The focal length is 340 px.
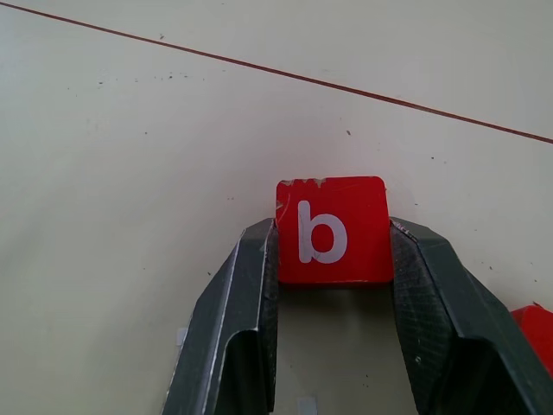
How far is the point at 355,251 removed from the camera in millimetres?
93

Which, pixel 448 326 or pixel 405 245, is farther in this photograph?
pixel 405 245

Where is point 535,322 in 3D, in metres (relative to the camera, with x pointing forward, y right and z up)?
(0.078, 0.061, -0.027)

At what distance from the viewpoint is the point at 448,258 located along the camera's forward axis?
71 mm

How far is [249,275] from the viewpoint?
70 mm

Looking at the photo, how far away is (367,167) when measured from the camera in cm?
12.3

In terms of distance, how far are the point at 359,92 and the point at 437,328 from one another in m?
0.10

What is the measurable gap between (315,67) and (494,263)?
101 millimetres

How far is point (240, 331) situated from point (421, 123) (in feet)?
0.35

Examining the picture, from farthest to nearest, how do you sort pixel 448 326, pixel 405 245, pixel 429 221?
pixel 429 221, pixel 405 245, pixel 448 326

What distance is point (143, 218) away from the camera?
0.382 feet

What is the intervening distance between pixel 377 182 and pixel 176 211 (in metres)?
0.07

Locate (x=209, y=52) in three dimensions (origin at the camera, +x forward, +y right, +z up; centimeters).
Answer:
(15.4, -2.8, 7.0)

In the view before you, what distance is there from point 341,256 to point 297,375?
3.3 centimetres

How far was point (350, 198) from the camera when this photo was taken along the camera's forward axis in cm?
9.9

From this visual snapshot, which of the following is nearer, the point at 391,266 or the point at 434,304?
the point at 434,304

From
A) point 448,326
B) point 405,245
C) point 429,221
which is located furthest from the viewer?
point 429,221

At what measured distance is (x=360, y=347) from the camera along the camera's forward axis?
0.09 m

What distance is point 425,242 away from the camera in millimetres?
77

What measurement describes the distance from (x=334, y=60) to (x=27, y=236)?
137 mm

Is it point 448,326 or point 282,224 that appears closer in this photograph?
point 448,326

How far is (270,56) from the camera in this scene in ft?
0.50

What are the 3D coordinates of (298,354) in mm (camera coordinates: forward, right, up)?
(93, 7, -40)
